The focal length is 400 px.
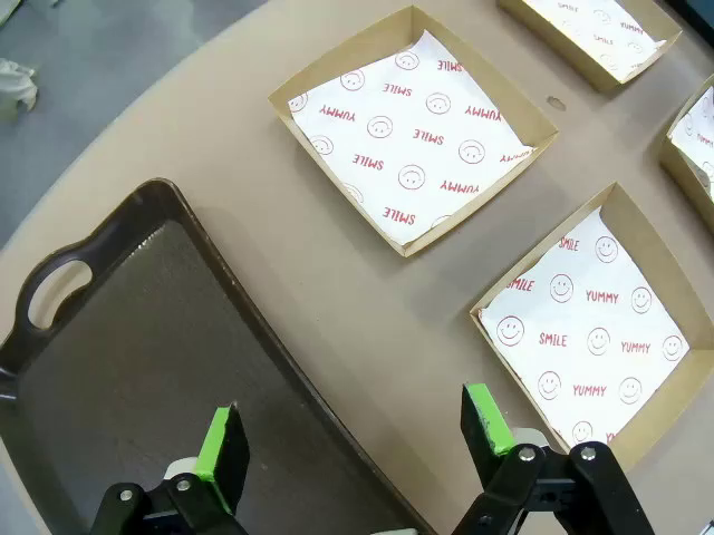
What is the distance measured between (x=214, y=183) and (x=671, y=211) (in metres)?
0.338

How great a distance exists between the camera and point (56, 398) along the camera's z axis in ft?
0.856

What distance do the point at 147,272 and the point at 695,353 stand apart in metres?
0.401

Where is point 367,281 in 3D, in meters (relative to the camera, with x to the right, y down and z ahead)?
(0.007, 0.006, 0.250)

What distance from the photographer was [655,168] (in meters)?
0.239

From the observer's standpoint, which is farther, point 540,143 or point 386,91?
point 386,91

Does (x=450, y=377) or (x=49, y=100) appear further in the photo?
(x=49, y=100)

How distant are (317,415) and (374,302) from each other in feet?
0.255

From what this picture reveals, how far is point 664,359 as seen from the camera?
0.714 ft

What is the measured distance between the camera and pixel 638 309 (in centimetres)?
22.7

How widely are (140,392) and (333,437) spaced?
143 millimetres

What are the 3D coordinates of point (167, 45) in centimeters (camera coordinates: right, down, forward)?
(-59.9, -72.2, 104.3)

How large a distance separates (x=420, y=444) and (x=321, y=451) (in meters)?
0.060

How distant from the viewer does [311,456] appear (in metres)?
0.232

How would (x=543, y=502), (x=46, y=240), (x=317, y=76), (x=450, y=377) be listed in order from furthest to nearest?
(x=46, y=240), (x=317, y=76), (x=450, y=377), (x=543, y=502)

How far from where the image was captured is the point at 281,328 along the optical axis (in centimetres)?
25.1

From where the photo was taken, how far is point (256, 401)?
0.241 m

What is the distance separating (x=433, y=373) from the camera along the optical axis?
23.6cm

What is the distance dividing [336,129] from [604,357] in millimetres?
237

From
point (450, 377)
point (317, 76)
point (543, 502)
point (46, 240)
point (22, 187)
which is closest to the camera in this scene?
point (543, 502)

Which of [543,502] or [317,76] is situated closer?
[543,502]

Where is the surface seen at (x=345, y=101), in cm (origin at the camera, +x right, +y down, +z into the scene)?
(-0.8, -12.1, 27.0)

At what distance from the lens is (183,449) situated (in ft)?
0.792
